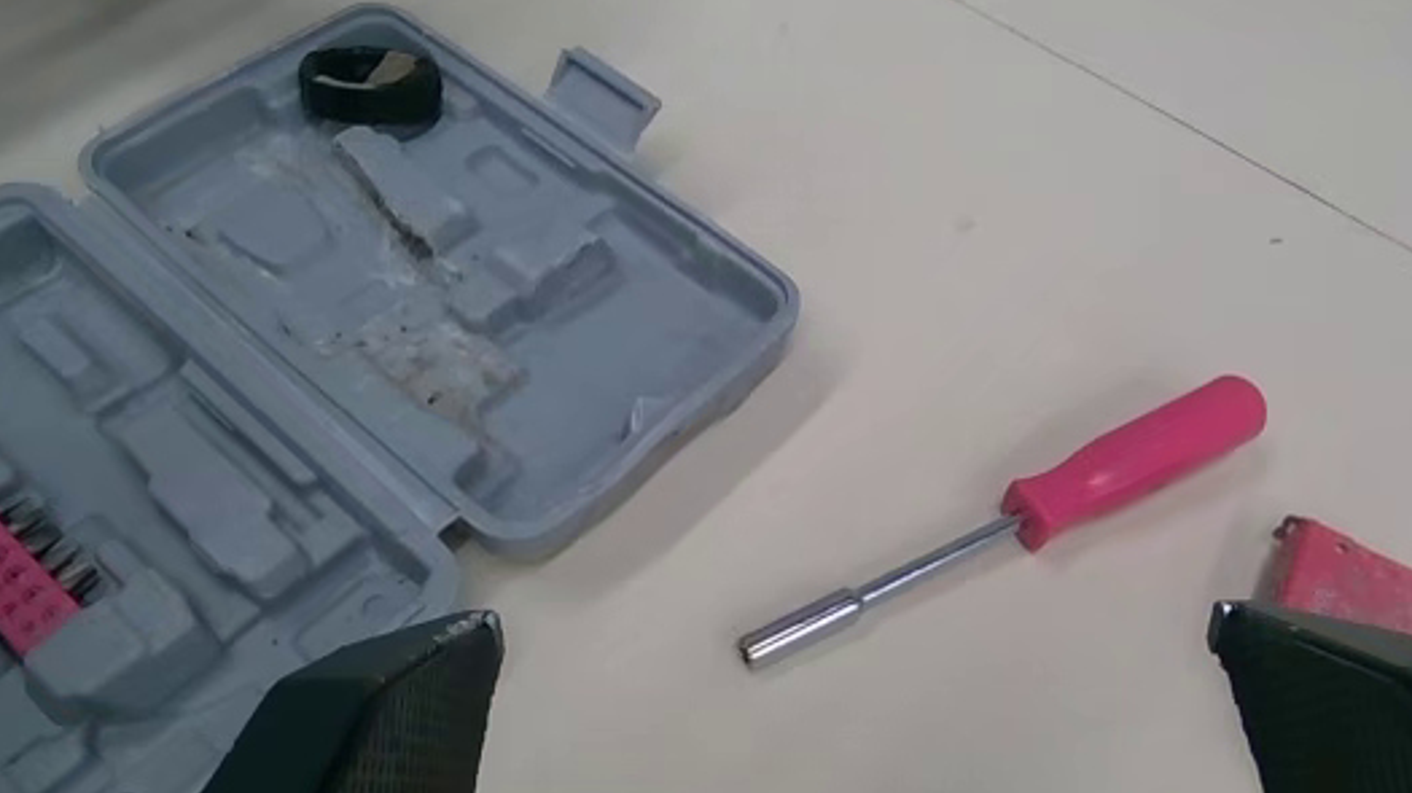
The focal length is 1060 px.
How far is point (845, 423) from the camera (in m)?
0.332
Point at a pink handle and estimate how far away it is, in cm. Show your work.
Position in the image: (1208, 423)
Endpoints: (1120, 427), (1151, 489)
Span in the image = √((1151 - 1120)² + (489 - 427)²) = 69 px
Real span ≈ 2.1 cm
Depth = focal length · real span / span in the image = 1060 · 2.1 / 69 = 32.3 cm
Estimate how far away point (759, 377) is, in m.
0.332
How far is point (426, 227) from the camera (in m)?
0.340
